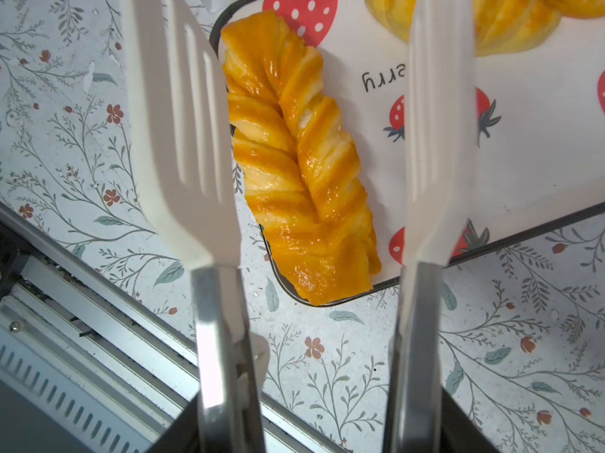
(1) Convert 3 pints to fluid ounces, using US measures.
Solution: Three US pints equal 48 US fluid ounces.
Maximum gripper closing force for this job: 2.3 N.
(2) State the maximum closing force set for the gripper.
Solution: The maximum closing force is 2.3 N.
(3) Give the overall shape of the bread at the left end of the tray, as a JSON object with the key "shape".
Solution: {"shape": "elongated, with twisted ridges"}
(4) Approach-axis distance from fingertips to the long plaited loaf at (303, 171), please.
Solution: 14.3 cm forward.
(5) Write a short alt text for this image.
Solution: Robot gripper fingers over golden bread on a strawberry-patterned tray.
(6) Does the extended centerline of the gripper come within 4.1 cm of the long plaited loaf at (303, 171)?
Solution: yes
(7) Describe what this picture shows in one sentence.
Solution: A gripper with two white ribbed fingers is held above a white tray with a strawberry pattern, which holds glossy golden bread and sits on a surface with a floral print.
